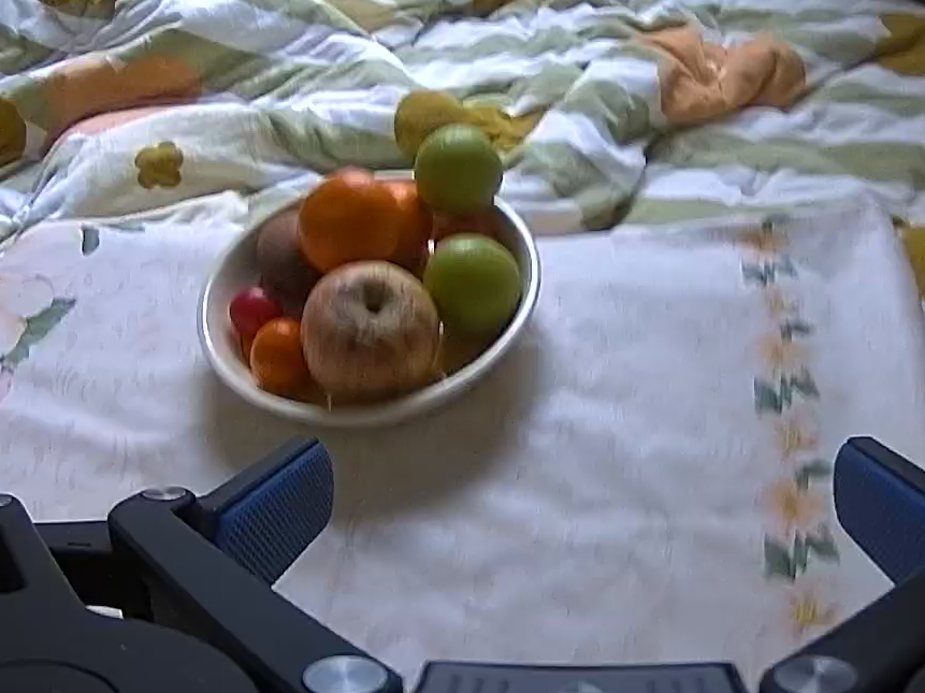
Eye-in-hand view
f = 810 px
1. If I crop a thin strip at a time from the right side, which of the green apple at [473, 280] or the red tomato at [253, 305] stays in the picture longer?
the red tomato
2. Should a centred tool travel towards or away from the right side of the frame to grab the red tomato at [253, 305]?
away from
